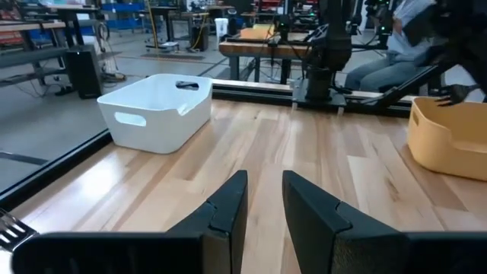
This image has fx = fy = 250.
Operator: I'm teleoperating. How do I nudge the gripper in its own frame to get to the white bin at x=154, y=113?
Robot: 0.145 m to the left, 0.033 m down, 0.261 m forward
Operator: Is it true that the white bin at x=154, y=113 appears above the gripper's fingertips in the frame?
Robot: yes
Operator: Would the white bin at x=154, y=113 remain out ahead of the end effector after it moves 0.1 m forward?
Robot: yes
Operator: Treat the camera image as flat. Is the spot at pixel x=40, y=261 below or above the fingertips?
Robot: below
